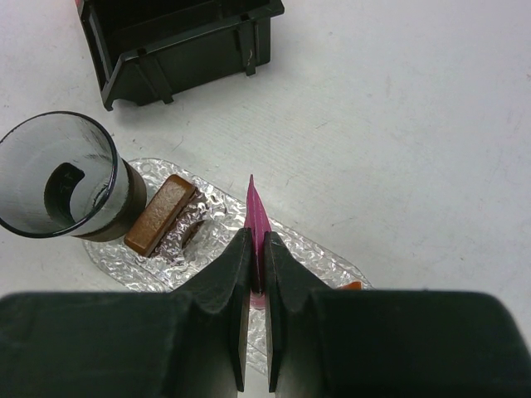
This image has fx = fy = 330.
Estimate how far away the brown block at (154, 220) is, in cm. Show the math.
Actual span: about 5.7 cm
Edge pixels: (134, 249), (184, 180)
Span in pixels = sqrt((184 - 134)^2 + (249 - 180)^2) = 85 px
Depth = focal length * actual span / span in pixels = 330 * 5.7 / 85 = 22.1 cm
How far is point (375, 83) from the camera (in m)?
0.34
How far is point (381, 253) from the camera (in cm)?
29.4
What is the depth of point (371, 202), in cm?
30.6
